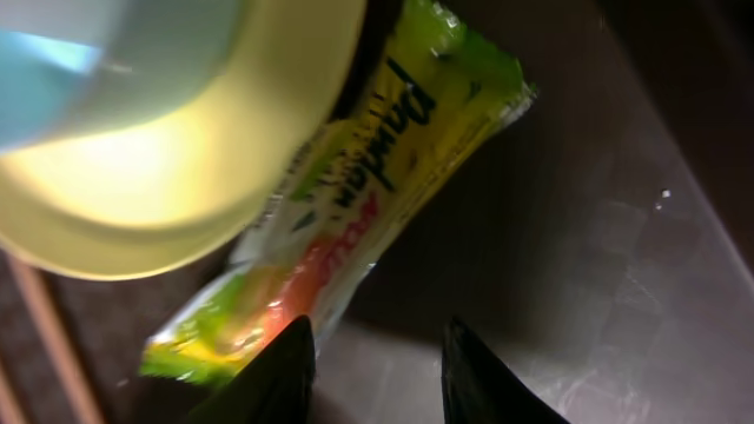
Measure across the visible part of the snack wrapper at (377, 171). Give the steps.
Actual size ≈ 12.7 cm
Edge pixels: (216, 385), (480, 36)
Size in pixels = √((480 − 216)² + (385 − 36)²) = 438 px
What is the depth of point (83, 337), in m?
0.15
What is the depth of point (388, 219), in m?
0.10
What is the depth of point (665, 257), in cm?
9.4
